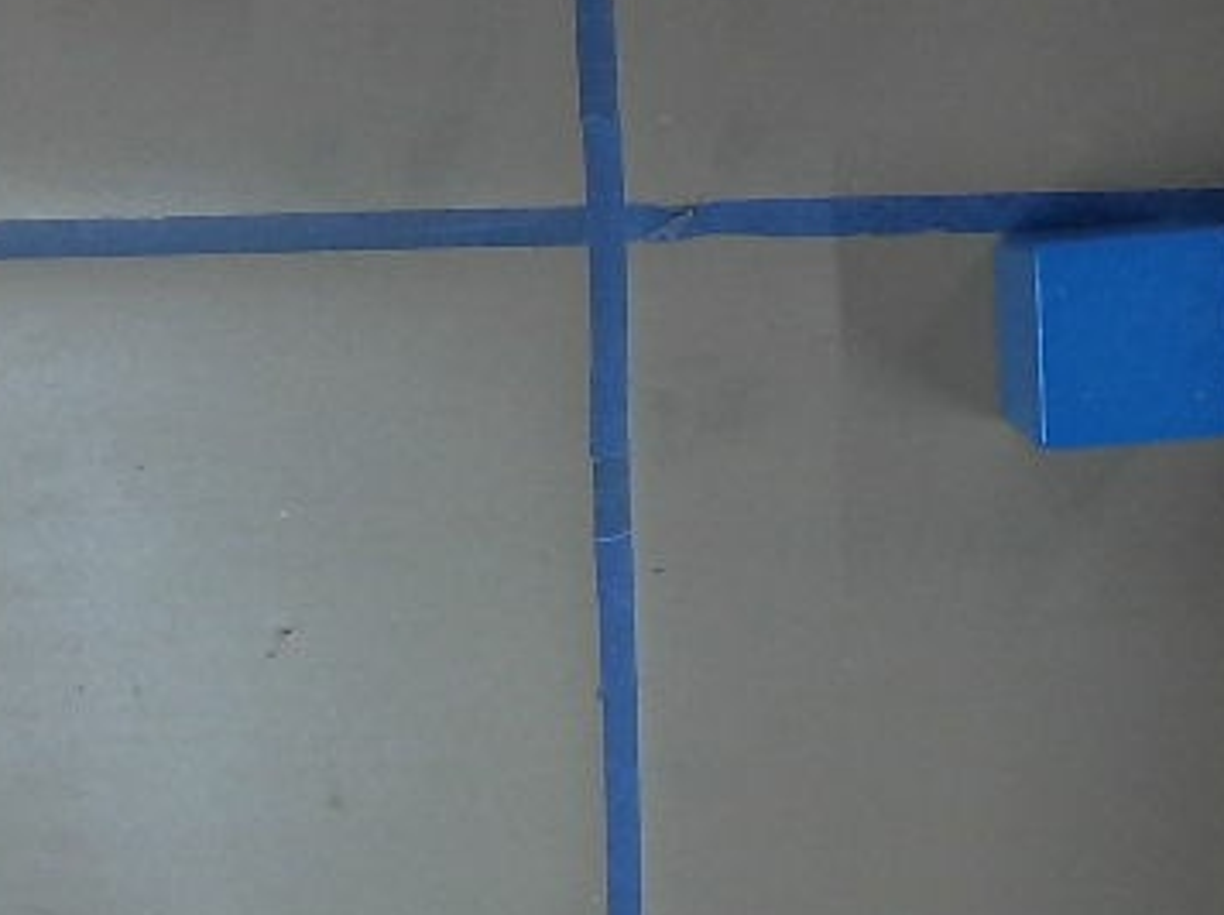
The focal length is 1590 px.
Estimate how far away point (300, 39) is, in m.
0.408
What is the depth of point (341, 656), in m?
0.451
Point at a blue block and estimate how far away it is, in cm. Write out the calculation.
Location: (1119, 320)
Opposite edges: (1121, 234), (1121, 443)
Apparent span = 443 − 234 = 209 px
True span ≈ 4.9 cm
Depth = focal length × true span ÷ apparent span = 1590 × 4.9 ÷ 209 = 37.3 cm
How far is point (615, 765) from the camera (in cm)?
45.9
